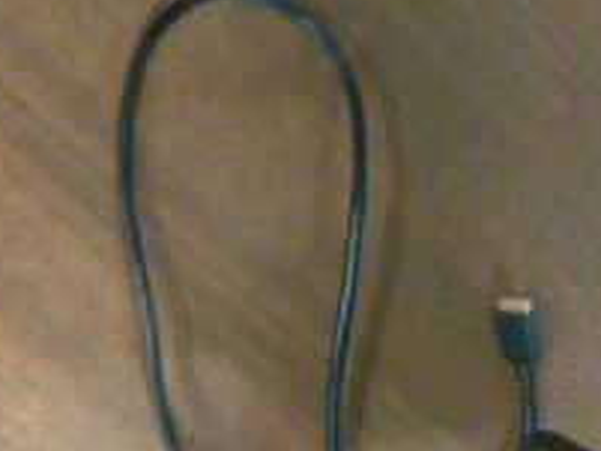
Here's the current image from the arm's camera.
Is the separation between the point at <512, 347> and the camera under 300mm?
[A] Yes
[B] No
B
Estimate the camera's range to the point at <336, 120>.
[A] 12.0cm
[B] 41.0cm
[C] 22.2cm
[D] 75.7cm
B
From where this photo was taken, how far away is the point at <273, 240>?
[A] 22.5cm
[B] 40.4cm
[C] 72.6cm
B
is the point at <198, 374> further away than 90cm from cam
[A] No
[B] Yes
A
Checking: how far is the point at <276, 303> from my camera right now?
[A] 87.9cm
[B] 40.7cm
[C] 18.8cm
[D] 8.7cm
B
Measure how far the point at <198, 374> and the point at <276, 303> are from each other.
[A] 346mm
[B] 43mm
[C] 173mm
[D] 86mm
B
